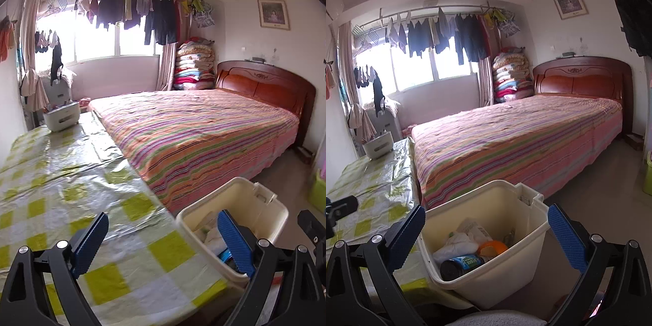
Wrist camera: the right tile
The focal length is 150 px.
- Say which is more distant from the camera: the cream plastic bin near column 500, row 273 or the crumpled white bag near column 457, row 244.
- The crumpled white bag.
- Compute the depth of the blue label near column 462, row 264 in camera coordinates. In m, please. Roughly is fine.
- Roughly 0.19 metres.
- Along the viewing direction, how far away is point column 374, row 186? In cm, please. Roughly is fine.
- Roughly 44 centimetres.
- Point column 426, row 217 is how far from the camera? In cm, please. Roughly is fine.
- Roughly 27 centimetres.
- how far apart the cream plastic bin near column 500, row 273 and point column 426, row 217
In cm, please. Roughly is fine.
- Roughly 17 centimetres.
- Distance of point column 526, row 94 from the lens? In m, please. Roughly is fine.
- Roughly 2.48 metres.
